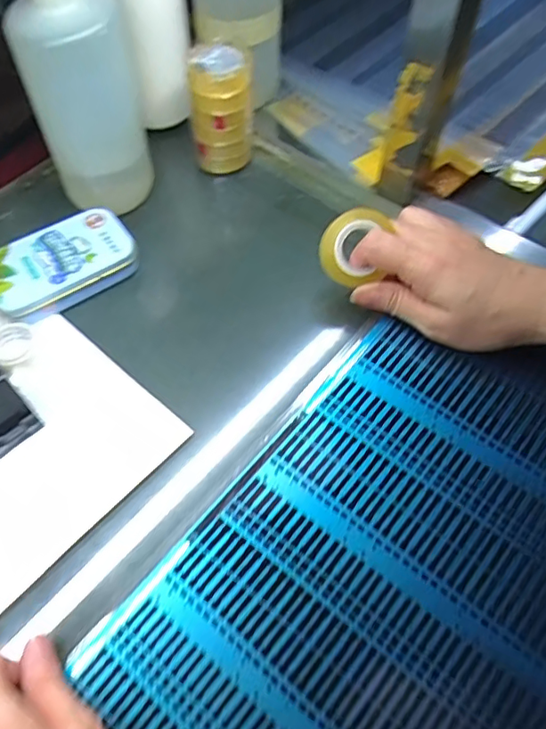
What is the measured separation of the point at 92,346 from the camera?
370mm

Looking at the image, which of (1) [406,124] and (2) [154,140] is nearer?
(1) [406,124]

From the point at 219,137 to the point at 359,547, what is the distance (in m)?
0.33

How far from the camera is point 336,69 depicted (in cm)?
53.7

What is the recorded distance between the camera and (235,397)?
1.821ft

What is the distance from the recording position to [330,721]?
25.2 centimetres

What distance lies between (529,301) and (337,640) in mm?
224

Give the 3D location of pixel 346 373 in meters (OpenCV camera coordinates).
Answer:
(0.047, 0.007, 0.361)

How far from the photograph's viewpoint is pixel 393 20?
52.1 cm

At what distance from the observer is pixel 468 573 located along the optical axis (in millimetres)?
294

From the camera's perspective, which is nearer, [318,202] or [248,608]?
[248,608]

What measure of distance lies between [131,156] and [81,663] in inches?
13.87

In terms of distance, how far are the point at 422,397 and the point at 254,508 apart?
0.425 ft

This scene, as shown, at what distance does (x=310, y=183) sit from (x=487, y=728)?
39.6 cm

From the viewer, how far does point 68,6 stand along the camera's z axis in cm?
33.4

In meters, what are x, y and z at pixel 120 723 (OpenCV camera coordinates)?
(-0.075, 0.177, 0.246)

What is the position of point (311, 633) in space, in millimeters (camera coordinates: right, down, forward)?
(19, 140, 273)

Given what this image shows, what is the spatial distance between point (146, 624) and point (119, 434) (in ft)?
0.40

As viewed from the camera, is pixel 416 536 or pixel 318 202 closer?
pixel 416 536

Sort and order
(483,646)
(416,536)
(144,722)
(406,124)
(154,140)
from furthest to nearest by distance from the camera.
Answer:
(154,140), (406,124), (416,536), (483,646), (144,722)

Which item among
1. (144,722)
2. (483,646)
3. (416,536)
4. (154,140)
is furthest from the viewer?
(154,140)

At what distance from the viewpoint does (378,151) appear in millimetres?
443

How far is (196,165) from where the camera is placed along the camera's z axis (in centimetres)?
48.5
